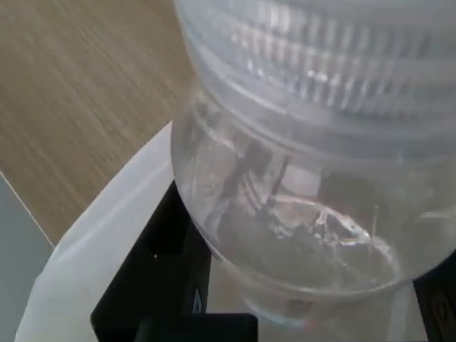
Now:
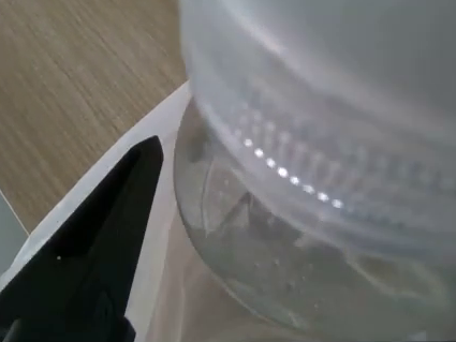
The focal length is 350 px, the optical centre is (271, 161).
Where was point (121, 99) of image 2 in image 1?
[127, 110]
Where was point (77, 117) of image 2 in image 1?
[87, 128]
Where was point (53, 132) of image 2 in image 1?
[64, 142]
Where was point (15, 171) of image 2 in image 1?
[31, 179]
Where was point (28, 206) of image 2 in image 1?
[45, 211]
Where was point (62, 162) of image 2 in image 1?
[75, 170]
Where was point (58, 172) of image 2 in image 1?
[71, 178]
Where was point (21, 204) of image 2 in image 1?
[39, 209]
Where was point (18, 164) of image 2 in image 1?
[34, 173]
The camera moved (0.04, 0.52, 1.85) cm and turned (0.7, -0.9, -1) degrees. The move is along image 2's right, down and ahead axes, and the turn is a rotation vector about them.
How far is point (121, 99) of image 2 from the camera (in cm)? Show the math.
Match in image 1: (127, 110)
Lens distortion: small
With the camera's turn undone = (127, 110) rotated by (-0.7, 0.9, 1) degrees = (134, 112)
Parallax in x = 134 - 121 = 13 px
Pixels from centre = 134 - 271 = -137 px
Depth = (focal length * move right - pixels from centre * move ahead) / parallax = (350 * 0.04 - (-137) * 1.85) / 13 = (14 - (-253.45)) / 13 = 267.45 / 13 = 20.6 cm
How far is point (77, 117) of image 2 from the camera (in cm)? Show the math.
Match in image 1: (87, 128)
Lens distortion: small
With the camera's turn undone = (87, 128) rotated by (-0.7, 0.9, 1) degrees = (95, 129)
Parallax in x = 95 - 77 = 18 px
Pixels from centre = 95 - 271 = -176 px
Depth = (focal length * move right - pixels from centre * move ahead) / parallax = (350 * 0.04 - (-176) * 1.85) / 18 = (14 - (-325.6)) / 18 = 339.6 / 18 = 18.9 cm
